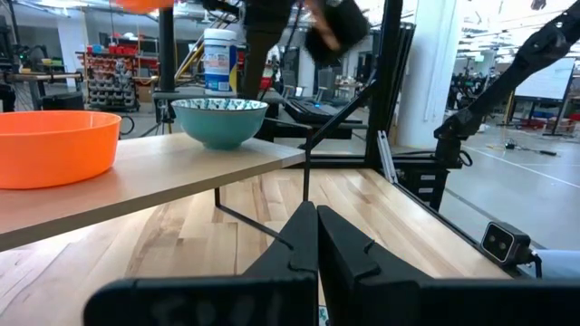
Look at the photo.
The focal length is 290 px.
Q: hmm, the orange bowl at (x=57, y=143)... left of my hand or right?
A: I'm going with left.
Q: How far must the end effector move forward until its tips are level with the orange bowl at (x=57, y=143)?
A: That'd be 13.3 centimetres.
